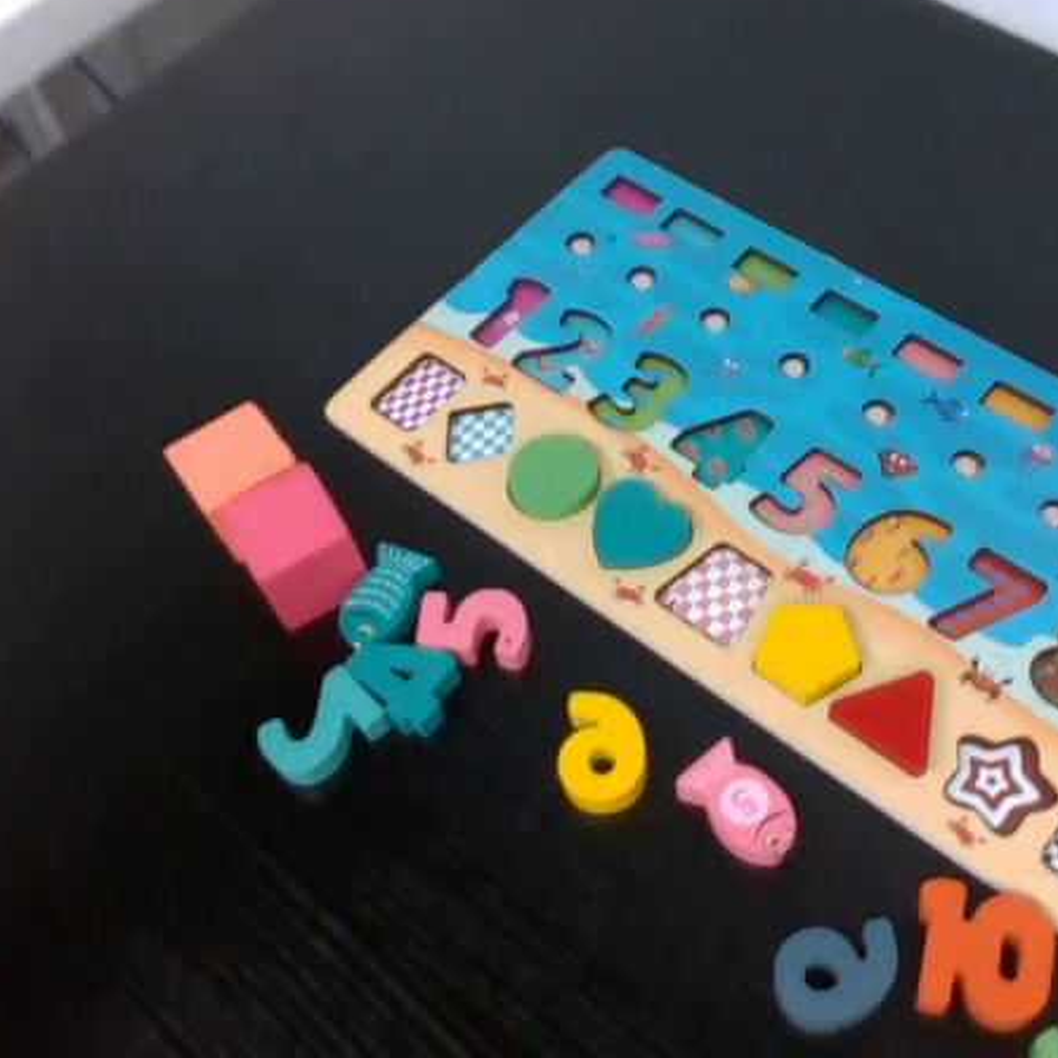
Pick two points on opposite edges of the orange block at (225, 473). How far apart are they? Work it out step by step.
Actual size ≈ 3.6 cm
Endpoints: (193, 498), (278, 433)
Apparent size = √((278 - 193)² + (498 - 433)²) = 107 px
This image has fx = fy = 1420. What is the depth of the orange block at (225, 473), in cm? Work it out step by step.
Depth = focal length × actual size / apparent size = 1420 × 3.6 / 107 = 47.8 cm
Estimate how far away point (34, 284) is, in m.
0.612
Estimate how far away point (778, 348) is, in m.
0.562
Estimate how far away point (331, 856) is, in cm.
46.3
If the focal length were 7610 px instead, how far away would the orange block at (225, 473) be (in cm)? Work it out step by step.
Depth = focal length × actual size / apparent size = 7610 × 3.6 / 107 = 256.0 cm
